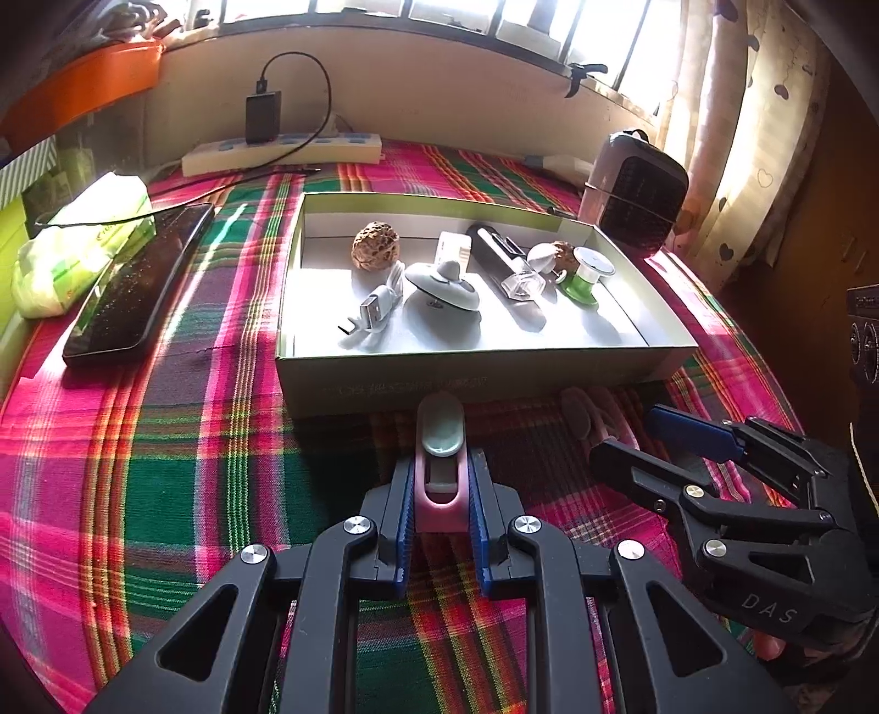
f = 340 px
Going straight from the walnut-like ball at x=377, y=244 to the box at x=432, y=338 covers 6.4 centimeters.
